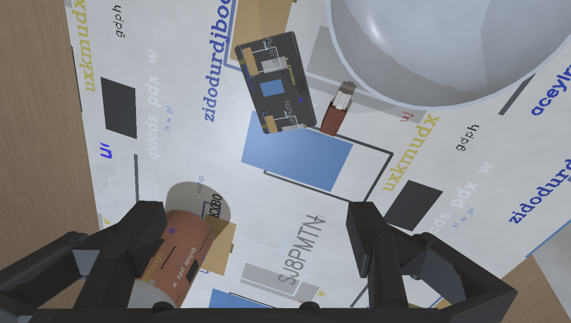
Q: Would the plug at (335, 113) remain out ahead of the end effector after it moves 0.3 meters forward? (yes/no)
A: no
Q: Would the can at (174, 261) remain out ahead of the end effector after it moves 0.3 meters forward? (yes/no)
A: no
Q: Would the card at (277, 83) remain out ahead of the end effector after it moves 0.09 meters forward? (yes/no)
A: yes
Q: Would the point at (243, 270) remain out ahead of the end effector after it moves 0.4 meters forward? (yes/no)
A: no
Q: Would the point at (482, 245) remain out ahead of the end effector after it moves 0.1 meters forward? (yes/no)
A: yes
